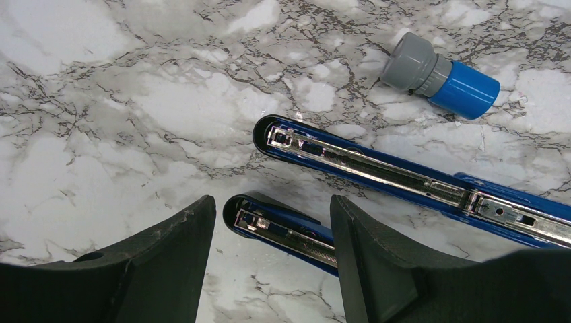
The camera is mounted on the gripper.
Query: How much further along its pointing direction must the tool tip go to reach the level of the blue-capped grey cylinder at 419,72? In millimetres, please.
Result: 69 mm.
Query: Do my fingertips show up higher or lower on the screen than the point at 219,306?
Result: Higher.
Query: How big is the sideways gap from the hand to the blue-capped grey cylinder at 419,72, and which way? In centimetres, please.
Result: Right 8.5 cm.
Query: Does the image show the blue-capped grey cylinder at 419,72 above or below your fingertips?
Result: Above.
